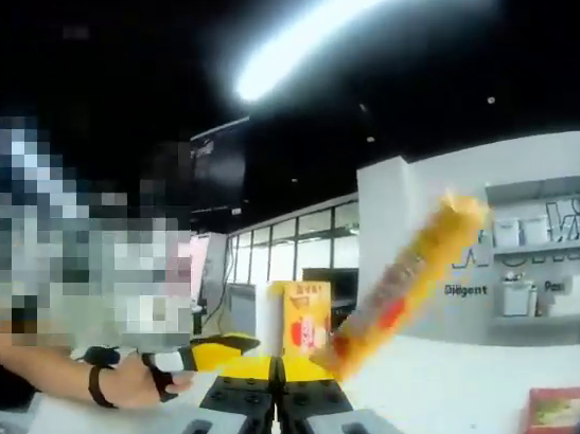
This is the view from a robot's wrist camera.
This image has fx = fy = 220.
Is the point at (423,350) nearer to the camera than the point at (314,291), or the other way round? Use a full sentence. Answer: For the point at (314,291) versus the point at (423,350), closer to the camera is the point at (314,291).
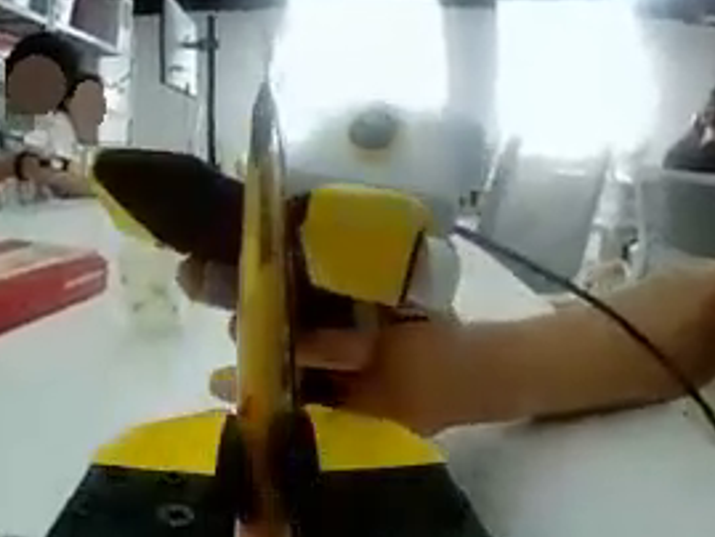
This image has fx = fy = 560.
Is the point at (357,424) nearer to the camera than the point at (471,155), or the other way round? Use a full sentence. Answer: For the point at (471,155) versus the point at (357,424), closer to the camera is the point at (357,424).
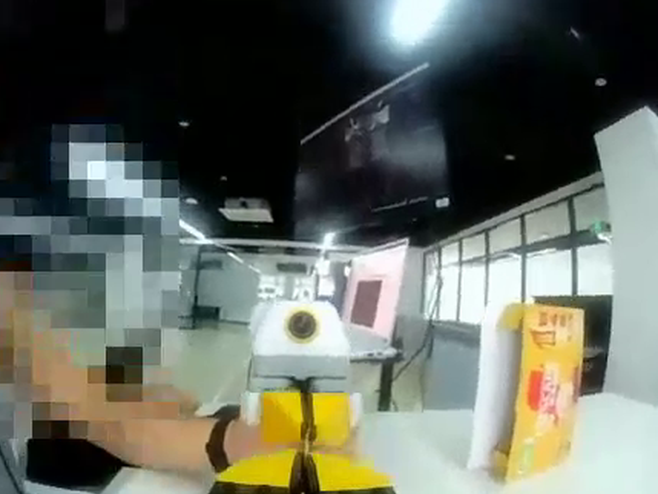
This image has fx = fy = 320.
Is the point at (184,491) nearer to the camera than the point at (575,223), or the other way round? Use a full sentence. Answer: For the point at (575,223) versus the point at (184,491), closer to the camera is the point at (184,491).
